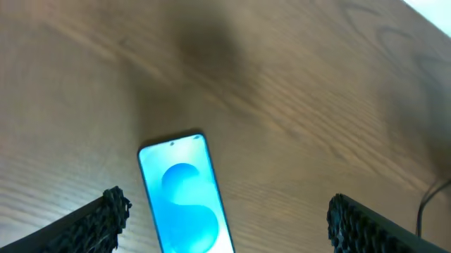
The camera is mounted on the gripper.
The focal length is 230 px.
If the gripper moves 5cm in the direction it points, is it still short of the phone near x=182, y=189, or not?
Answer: yes
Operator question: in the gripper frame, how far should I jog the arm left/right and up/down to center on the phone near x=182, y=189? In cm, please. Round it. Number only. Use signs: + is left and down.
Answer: (5, 10)
